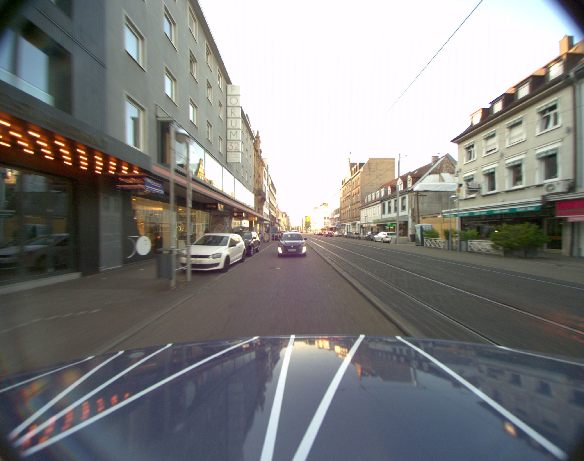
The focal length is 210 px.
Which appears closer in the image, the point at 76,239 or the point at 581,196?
the point at 76,239

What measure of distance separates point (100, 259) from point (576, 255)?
76.7 ft

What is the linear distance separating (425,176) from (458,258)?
20863 millimetres

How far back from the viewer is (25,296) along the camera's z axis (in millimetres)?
5043

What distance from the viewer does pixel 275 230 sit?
36.2 m

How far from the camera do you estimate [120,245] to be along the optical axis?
777 cm

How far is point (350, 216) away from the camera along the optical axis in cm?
5910

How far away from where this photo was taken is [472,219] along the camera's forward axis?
1886cm

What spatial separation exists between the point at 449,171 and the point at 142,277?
119 feet

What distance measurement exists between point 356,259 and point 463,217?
1613 cm

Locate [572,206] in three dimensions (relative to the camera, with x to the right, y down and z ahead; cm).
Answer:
(1493, -141, 1095)

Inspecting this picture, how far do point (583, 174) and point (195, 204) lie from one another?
2303 cm

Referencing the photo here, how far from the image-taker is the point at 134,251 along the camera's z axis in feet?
27.6

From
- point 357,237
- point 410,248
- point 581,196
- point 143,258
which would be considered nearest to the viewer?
point 143,258

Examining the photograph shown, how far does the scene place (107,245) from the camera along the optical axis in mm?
7230

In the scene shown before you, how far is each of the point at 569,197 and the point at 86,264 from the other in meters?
22.0

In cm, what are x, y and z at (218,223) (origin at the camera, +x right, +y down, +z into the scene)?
(-706, -91, 1941)

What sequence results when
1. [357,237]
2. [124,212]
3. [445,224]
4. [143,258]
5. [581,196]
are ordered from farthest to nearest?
[357,237] → [445,224] → [581,196] → [143,258] → [124,212]

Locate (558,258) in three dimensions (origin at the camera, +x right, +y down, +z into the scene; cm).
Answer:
(1527, 149, 1179)

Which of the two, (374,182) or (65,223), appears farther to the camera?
(374,182)

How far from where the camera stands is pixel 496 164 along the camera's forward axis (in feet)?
54.5

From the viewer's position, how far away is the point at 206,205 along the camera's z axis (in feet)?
45.5

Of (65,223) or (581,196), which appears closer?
(65,223)
